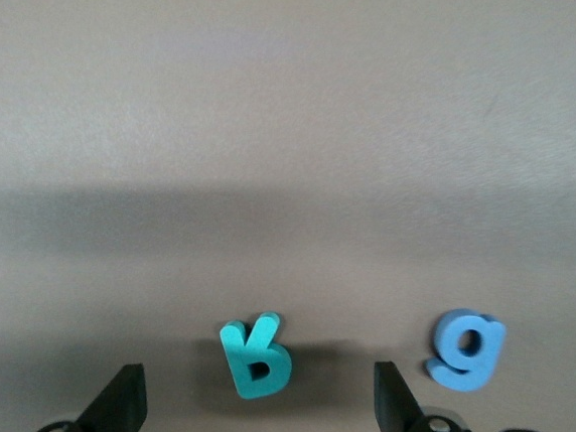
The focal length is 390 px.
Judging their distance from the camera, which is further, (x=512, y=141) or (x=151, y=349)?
(x=151, y=349)

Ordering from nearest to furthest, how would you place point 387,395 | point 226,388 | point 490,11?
point 387,395 → point 490,11 → point 226,388

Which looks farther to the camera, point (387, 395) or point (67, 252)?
point (67, 252)

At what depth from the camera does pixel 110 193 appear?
0.580 feet

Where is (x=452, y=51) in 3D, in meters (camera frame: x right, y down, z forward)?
(0.066, -0.066, 0.158)

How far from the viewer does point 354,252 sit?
0.549 feet

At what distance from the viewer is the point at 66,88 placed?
0.574 ft

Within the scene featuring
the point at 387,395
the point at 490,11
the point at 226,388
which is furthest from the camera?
the point at 226,388

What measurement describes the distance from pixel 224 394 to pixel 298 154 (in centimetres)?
11.5

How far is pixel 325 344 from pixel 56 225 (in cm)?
13.6

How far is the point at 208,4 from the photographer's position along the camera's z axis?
0.166 metres

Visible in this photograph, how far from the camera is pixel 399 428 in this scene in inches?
4.49

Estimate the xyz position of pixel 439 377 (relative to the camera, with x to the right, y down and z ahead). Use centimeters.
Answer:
(6.4, 6.9, 16.3)

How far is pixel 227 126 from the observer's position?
169 mm

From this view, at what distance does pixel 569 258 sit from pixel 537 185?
3.3cm

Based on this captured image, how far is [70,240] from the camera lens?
180mm

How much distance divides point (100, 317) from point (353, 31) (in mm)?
171

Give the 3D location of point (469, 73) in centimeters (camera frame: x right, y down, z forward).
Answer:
(7.3, -5.8, 15.8)

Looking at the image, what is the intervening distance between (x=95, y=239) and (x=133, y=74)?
0.077 meters

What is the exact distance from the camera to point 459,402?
168 millimetres

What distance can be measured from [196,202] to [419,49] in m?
0.113

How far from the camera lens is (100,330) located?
0.598ft
